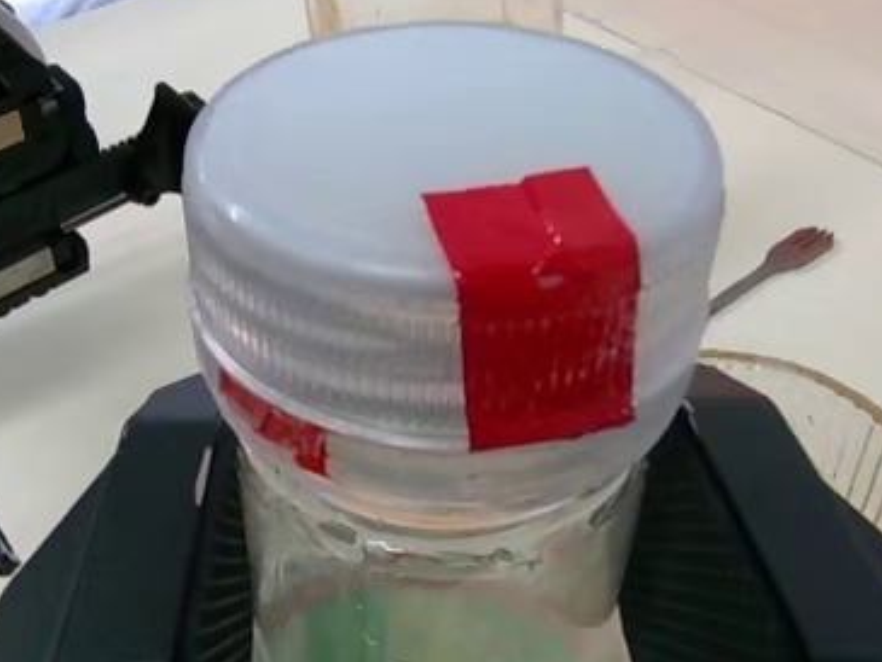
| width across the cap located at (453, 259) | 34 millimeters |
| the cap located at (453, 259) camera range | 55 millimeters |
